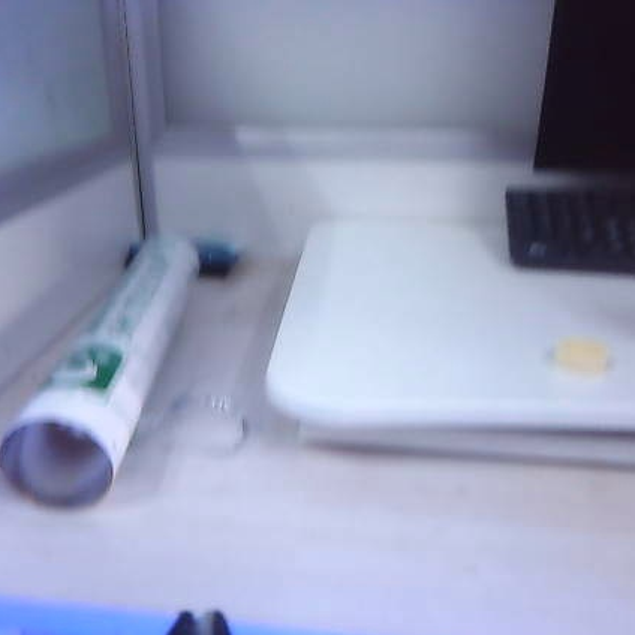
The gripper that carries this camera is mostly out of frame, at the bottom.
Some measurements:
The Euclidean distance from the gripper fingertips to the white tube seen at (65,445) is 0.351 m.
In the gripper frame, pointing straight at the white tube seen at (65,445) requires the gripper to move down.
